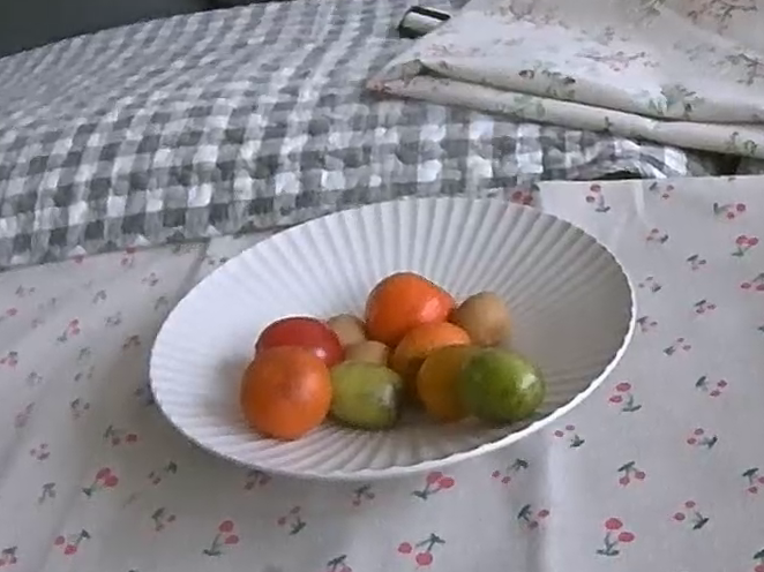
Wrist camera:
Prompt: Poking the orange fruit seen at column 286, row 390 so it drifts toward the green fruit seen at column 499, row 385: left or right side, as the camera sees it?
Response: left

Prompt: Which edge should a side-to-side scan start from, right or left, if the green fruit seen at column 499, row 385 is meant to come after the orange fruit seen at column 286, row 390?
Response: left

